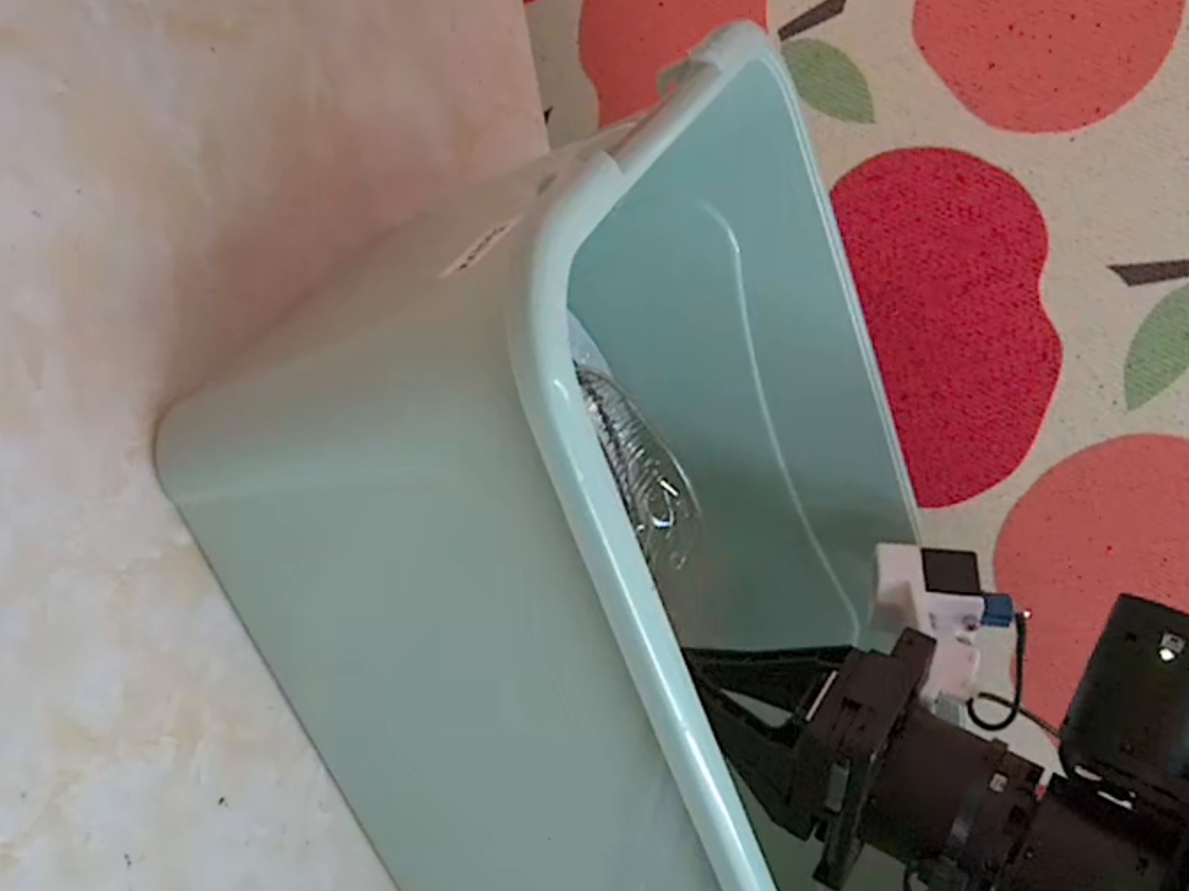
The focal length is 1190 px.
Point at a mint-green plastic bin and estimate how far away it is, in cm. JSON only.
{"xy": [386, 478], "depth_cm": 36.2}
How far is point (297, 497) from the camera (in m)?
0.391
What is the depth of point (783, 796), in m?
0.465
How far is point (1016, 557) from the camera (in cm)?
67.4
